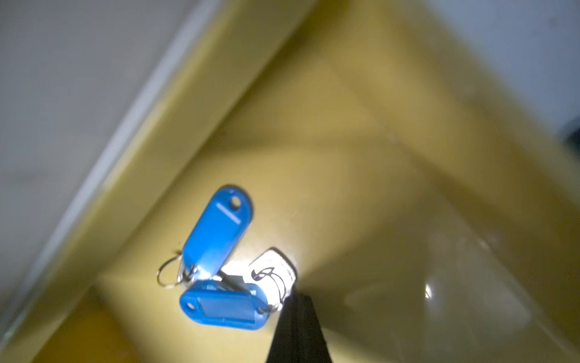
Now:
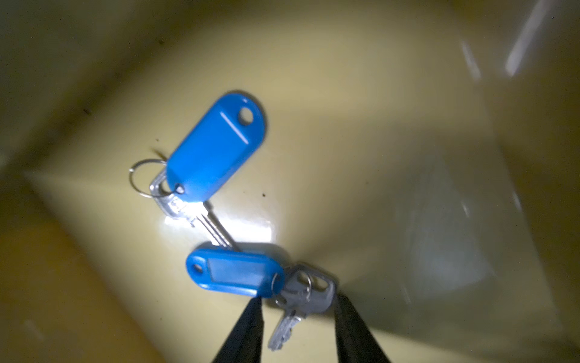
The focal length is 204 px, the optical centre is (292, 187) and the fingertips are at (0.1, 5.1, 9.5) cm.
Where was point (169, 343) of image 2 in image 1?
out of view
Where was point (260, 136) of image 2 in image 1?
[248, 215]
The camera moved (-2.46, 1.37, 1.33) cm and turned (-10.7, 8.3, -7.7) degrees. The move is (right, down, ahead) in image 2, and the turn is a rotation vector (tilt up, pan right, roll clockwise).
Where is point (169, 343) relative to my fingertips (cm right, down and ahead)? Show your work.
Match in image 1: out of view, so can't triangulate
Estimated depth ≈ 12.4 cm
Right of the camera ≈ -7.5 cm
Down from the camera ≈ 8.9 cm
From the fingertips = (right, down, depth) - fingertips = (-7.5, 8.9, 12.4) - (0.1, 5.1, 9.5) = (-7.6, 3.8, 2.9) cm
Would closing now pinch that exact spot? no
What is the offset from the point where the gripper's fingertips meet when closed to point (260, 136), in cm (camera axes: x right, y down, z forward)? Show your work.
Match in image 1: (248, 215)
Lens distortion: small
With the camera's turn undone = (248, 215) rotated by (10.7, -8.3, 7.7) degrees = (215, 169)
Parallax in x = 215 - 260 = -45 px
Pixels from centre = 215 - 292 = -77 px
Depth = (focal length · move right - pixels from centre · move ahead) / parallax = (204 · (-2.46) - (-77) · 1.33) / (-45) = (-501.84 - (-102.41)) / (-45) = -399.43 / (-45) = 8.9 cm
Right of the camera = (x - centre x) · depth / focal length = (260 - 292) · 8.9 / 204 = -1.4 cm
Down from the camera = (y - centre y) · depth / focal length = (136 - 187) · 8.9 / 204 = -2.2 cm
From the fingertips = (right, down, depth) - fingertips = (-1.4, -2.2, 8.9) - (0.1, 5.1, 9.5) = (-1.5, -7.3, -0.6) cm
Would closing now pinch that exact spot? no
